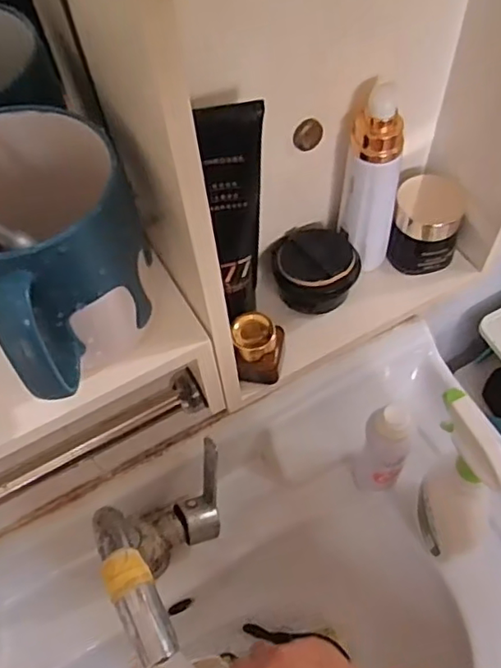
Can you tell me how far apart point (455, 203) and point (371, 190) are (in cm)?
9.7

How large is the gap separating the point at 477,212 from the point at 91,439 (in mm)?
319

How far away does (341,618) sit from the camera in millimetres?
660

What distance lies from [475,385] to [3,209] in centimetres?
75.8

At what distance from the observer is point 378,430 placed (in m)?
0.521

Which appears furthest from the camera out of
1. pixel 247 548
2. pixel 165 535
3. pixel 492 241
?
pixel 247 548

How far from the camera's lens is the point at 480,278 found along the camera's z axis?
765 millimetres

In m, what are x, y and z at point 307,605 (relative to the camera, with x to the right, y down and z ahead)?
(0.069, 0.330, 0.675)

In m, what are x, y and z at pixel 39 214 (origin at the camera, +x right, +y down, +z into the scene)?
(-0.105, -0.059, 0.310)

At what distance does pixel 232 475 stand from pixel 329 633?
8.91 inches

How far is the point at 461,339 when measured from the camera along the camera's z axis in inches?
32.32

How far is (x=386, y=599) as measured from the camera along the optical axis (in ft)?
2.102

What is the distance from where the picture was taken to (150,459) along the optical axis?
0.611 m

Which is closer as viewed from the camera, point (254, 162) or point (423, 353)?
point (254, 162)

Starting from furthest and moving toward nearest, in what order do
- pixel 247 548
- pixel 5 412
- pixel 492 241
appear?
pixel 247 548
pixel 492 241
pixel 5 412

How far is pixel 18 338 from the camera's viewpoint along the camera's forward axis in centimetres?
24.9

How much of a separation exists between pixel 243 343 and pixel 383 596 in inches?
16.57

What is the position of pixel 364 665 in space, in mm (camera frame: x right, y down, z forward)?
(134, 392, 645)

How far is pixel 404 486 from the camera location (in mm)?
647

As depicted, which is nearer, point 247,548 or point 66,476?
point 66,476

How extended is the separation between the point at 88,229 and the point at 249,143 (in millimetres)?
113

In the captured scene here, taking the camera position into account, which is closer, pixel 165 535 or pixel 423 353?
pixel 165 535

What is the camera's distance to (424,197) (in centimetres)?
48.2
